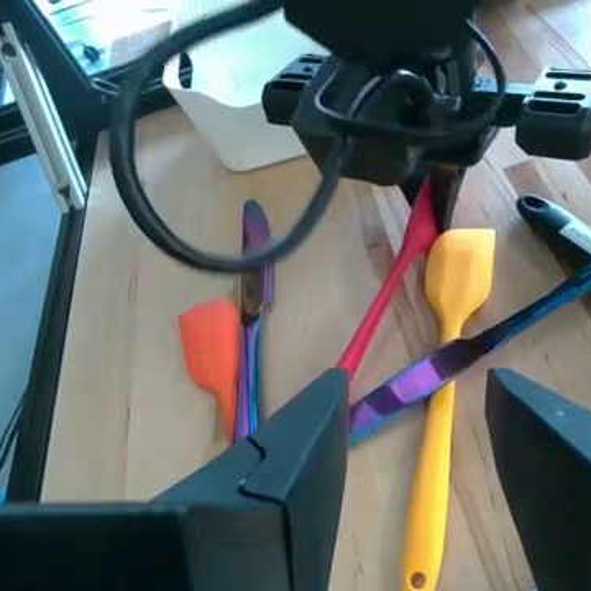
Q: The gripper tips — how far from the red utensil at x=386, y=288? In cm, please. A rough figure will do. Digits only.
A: 21
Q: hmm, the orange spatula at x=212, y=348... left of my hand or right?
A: left
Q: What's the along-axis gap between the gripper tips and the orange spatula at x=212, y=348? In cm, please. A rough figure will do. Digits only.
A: 19
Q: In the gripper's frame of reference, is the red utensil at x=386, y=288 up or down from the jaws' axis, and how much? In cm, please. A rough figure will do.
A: down: 5
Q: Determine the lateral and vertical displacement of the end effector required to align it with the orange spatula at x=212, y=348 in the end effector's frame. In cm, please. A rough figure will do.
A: left: 11, down: 9
